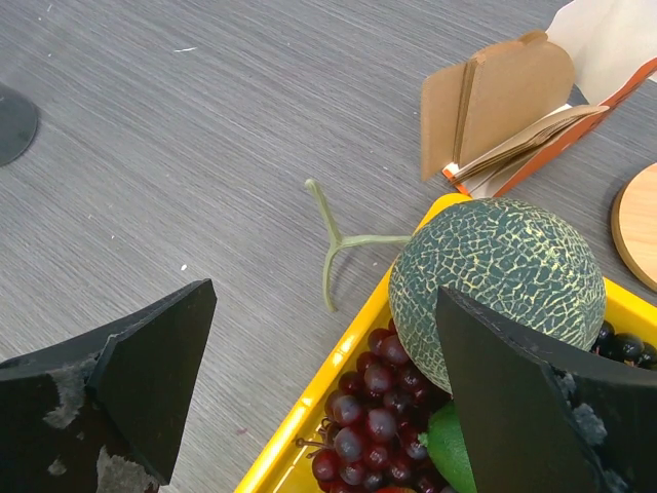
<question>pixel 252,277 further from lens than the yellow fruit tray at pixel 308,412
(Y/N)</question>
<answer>Y</answer>
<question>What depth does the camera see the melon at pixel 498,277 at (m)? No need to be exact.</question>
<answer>about 0.19 meters</answer>
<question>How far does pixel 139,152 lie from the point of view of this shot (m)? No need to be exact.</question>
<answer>about 0.40 meters</answer>
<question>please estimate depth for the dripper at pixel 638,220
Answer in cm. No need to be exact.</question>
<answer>about 31 centimeters</answer>
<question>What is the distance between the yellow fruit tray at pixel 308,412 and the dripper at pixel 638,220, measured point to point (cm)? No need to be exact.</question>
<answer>about 29 centimeters</answer>
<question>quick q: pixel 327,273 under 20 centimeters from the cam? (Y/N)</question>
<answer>N</answer>
